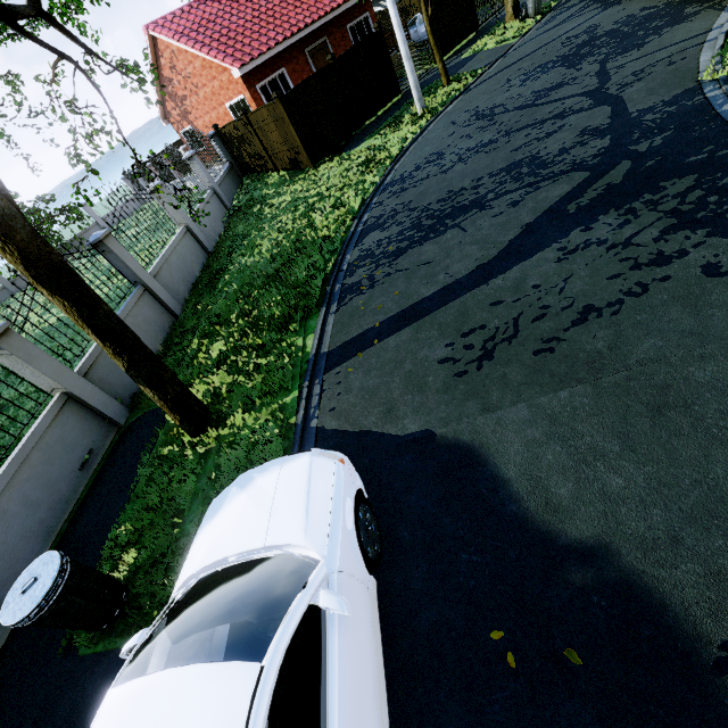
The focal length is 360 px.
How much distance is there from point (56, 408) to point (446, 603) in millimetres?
6969

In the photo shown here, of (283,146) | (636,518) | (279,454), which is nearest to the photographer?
(636,518)

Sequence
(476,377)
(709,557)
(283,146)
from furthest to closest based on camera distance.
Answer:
(283,146), (476,377), (709,557)

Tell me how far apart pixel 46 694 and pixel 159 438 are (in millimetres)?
3333

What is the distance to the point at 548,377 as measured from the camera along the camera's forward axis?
3982mm

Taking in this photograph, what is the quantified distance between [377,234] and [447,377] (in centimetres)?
481

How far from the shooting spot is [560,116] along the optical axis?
821 centimetres

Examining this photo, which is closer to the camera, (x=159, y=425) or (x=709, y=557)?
(x=709, y=557)

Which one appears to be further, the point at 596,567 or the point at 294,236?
the point at 294,236

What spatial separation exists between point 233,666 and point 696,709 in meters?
2.71

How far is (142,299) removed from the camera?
908 cm

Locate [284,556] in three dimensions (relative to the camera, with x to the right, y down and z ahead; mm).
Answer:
(-627, 1528, 2885)

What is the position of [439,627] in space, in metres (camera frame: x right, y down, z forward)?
(0.61, 2.12, 2.92)

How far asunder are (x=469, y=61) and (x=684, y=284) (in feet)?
53.3

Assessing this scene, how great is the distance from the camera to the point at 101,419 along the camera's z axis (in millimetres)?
7023

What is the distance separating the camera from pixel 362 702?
7.56 ft

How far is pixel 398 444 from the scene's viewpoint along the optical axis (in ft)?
13.9

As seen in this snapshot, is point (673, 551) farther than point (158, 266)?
No

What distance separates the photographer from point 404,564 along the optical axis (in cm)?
335

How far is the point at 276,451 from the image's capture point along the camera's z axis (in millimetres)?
4844

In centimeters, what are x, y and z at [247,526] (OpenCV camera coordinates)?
(-103, 143, 321)

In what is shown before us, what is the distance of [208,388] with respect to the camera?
657cm

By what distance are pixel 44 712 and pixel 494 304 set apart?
22.7 ft
